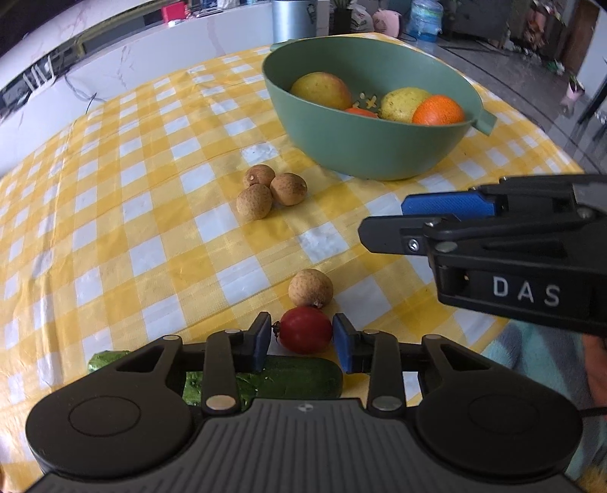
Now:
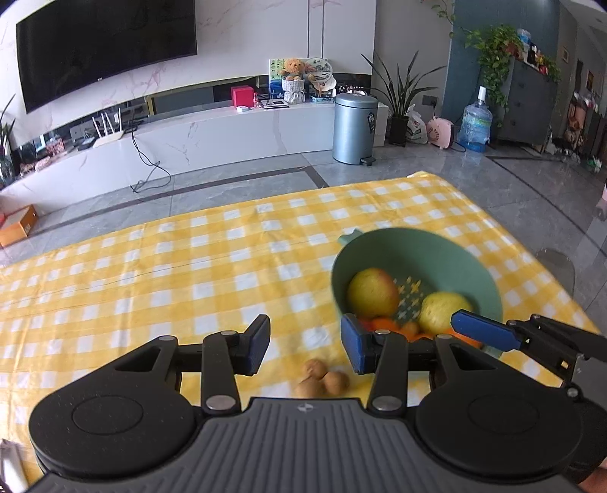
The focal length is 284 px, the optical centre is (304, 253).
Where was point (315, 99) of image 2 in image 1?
[250, 1]
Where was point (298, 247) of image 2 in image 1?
[234, 87]
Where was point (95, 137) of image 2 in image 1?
[28, 92]
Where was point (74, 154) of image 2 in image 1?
[11, 117]
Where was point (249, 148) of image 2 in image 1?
[186, 58]
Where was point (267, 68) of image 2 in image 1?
out of view
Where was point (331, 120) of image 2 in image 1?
[268, 17]
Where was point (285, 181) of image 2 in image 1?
hidden
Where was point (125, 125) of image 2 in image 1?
[57, 71]
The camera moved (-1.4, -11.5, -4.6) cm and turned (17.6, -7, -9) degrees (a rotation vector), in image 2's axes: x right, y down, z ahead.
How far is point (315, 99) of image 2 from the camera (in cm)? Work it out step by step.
Same point in image 1: (250, 1)
Lens distortion: too large to triangulate
Depth: about 163.7 cm
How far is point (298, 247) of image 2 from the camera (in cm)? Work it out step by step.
Same point in image 1: (234, 87)
Lens distortion: too large to triangulate
Depth: about 44.1 cm
